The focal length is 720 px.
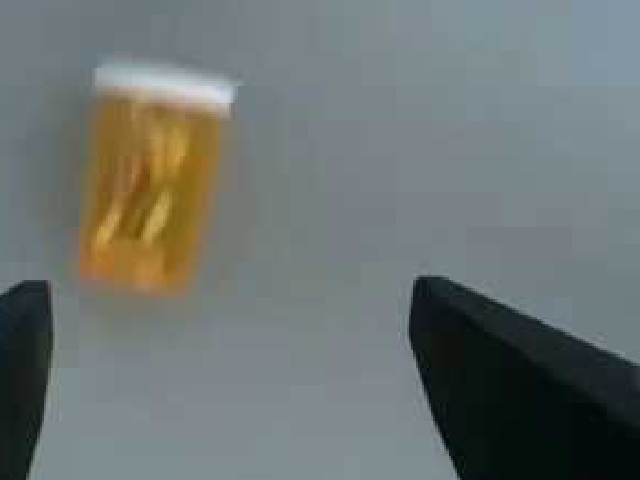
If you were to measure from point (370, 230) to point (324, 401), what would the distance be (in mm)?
66

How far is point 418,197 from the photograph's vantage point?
0.278 metres

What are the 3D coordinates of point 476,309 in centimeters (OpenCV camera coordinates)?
(2.0, 0.9, 10.2)

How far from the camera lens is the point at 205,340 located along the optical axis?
0.269 metres

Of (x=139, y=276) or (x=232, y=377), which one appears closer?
(x=139, y=276)

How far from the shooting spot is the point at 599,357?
0.089 meters

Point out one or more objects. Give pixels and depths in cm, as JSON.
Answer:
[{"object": "fallen orange bottle", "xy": [148, 199], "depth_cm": 23.3}]

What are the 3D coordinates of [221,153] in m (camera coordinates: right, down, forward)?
(-0.036, -0.032, 0.263)

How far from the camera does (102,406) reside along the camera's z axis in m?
0.264

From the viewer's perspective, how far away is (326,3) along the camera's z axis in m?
0.265

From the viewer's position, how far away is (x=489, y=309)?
0.335 ft

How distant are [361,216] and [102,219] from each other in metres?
0.095

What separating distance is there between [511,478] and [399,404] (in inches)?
7.66

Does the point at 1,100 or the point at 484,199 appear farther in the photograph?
the point at 484,199

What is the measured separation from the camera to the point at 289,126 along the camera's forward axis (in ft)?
0.874

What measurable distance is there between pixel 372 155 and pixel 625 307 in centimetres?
11.0

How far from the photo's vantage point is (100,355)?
26.2 cm
